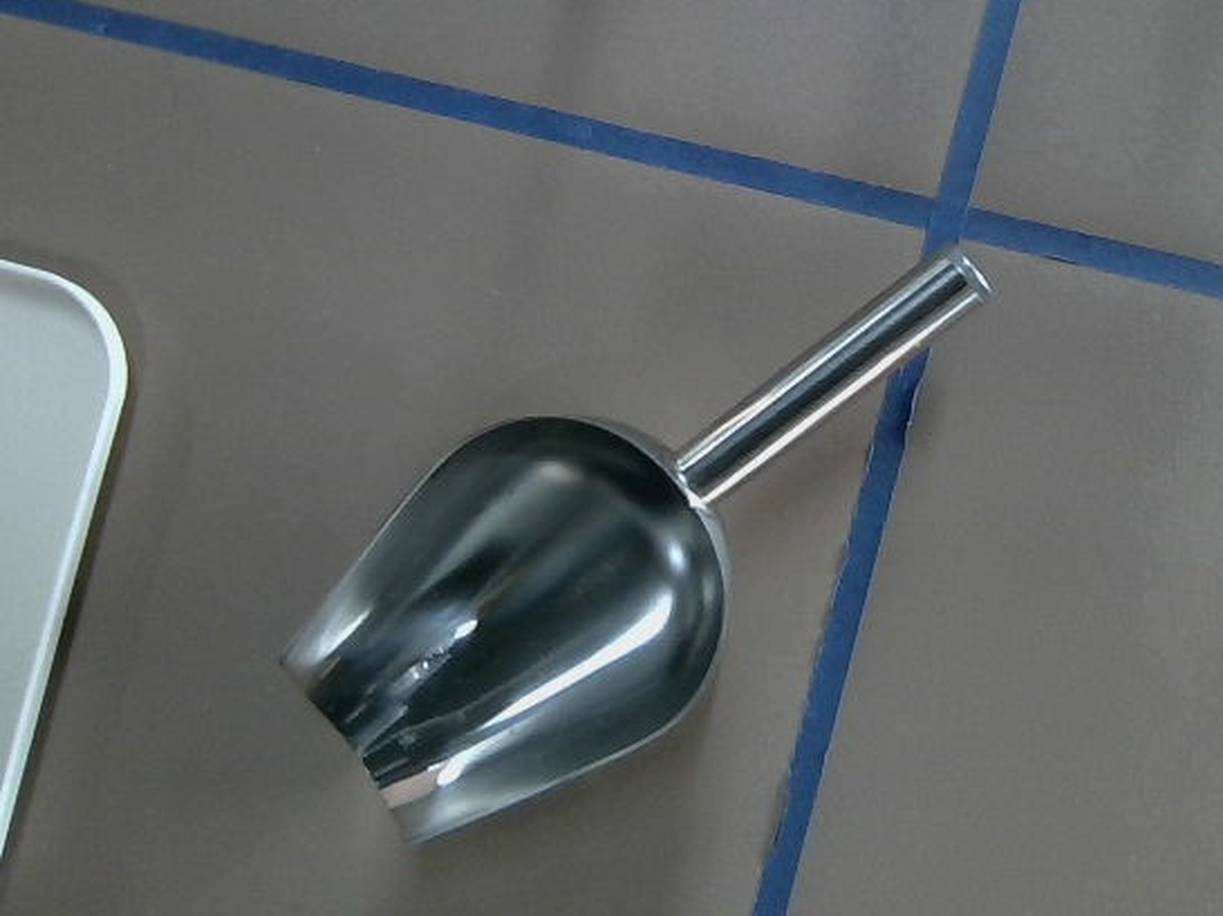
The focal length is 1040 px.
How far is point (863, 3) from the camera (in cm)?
32.6
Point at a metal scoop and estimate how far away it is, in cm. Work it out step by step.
Position in the image: (525, 625)
Endpoints: (349, 742), (984, 283)
Span in pixels = √((984 − 349)² + (742 − 283)²) = 784 px
Physical span ≈ 22.9 cm
Depth = focal length × physical span / span in pixels = 1040 × 22.9 / 784 = 30.4 cm
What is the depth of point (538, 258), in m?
0.33
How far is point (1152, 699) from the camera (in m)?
0.31
